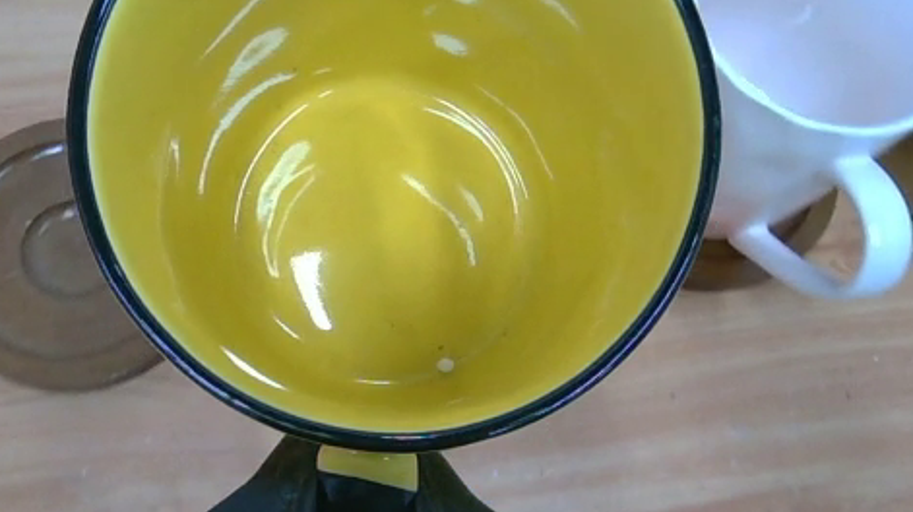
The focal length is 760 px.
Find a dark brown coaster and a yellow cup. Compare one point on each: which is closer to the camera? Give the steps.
Dark brown coaster: at (20, 295), depth ≈ 28.2 cm
Yellow cup: at (394, 123), depth ≈ 14.4 cm
Compare the depths: 14.4 < 28.2
Answer: yellow cup
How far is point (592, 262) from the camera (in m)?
0.12
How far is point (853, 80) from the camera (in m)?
0.25
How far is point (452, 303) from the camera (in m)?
0.14
